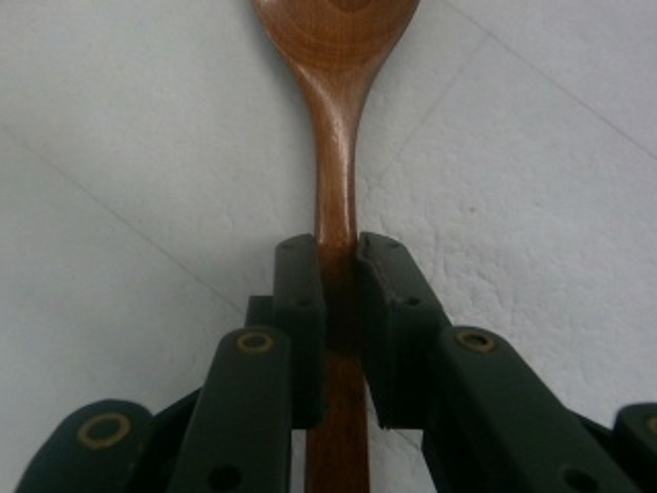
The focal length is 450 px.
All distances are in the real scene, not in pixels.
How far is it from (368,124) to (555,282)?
0.201 feet

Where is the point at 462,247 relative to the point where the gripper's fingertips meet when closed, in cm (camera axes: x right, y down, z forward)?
(3.3, -0.6, 0.2)

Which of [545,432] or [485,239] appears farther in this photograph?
[485,239]

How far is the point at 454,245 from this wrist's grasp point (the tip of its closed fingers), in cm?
3.1

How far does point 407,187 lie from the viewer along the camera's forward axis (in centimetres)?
11.3

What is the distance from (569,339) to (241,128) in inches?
3.87

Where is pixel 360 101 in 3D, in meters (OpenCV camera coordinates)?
(0.006, -0.029, 0.090)

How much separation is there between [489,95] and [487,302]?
0.05 metres

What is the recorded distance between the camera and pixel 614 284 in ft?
0.38

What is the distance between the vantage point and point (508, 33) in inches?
4.48

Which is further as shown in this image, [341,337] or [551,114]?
[551,114]

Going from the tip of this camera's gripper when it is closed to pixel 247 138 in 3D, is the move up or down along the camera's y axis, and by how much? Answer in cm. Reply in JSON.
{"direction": "up", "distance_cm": 3.3}

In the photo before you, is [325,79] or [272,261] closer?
[325,79]

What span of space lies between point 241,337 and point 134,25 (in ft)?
0.29

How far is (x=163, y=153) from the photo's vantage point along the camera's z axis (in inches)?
4.31

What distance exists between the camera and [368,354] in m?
0.08

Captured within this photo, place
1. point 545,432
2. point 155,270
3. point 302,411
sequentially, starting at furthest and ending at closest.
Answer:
point 155,270 > point 302,411 > point 545,432

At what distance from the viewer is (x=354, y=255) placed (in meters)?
0.09

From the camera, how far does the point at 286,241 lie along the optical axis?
9.6 centimetres

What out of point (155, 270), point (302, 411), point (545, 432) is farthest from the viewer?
point (155, 270)

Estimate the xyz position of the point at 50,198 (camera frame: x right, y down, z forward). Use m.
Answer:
(-0.071, -0.012, 0.108)

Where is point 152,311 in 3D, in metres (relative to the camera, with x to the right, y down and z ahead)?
(-0.045, 0.016, 0.110)

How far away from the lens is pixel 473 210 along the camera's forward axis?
114mm

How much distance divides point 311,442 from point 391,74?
0.09m

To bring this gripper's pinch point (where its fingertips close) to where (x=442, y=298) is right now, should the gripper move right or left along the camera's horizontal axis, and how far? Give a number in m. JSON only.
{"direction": "right", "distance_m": 0.028}

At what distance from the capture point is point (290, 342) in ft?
0.23

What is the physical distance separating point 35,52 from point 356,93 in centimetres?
8.4
